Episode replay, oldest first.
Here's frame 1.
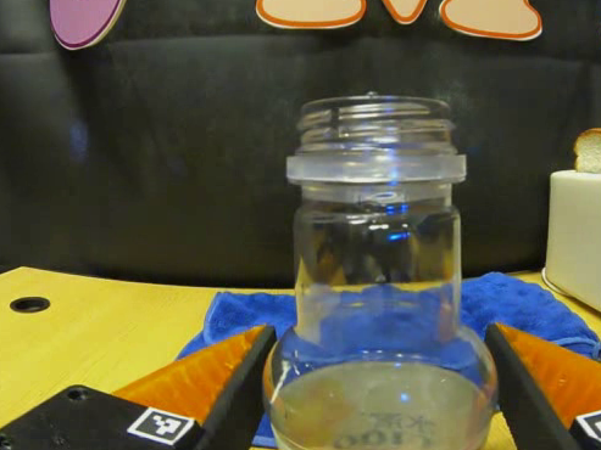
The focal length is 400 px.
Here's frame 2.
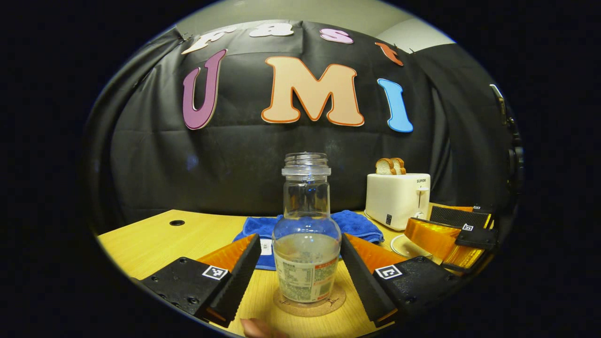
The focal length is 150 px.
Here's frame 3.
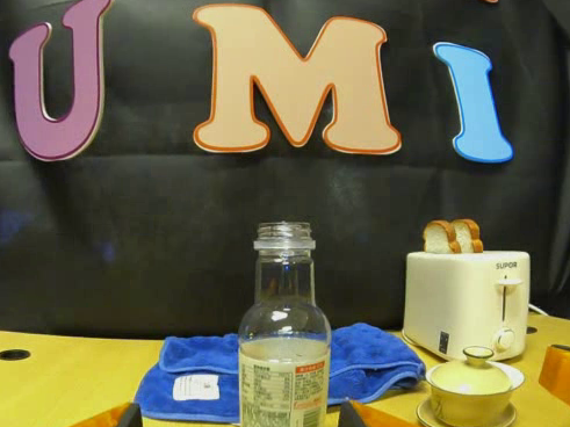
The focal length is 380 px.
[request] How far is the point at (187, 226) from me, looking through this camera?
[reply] I'd say 55.0 centimetres.
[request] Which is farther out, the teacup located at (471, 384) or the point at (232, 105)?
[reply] I'd go with the point at (232, 105).
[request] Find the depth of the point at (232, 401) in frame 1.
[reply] Depth: 10.3 centimetres.
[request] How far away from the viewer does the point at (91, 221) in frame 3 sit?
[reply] Approximately 52.5 centimetres.
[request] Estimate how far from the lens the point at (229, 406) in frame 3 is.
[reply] The depth is 29.4 centimetres.
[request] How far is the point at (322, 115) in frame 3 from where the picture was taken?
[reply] Depth: 58.9 centimetres.
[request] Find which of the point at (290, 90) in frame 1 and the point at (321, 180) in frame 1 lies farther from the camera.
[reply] The point at (290, 90) in frame 1 is more distant.
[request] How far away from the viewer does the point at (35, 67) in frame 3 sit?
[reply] Looks like 51.2 centimetres.
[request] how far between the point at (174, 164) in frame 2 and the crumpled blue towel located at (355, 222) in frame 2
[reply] Straight line: 59.7 centimetres.
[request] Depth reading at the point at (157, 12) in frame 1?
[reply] I'd say 36.1 centimetres.
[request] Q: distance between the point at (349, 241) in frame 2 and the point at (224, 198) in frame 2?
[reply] Roughly 43.0 centimetres.
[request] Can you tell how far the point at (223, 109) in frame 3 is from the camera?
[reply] Approximately 55.2 centimetres.
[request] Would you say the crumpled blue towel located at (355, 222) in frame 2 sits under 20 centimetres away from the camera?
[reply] no
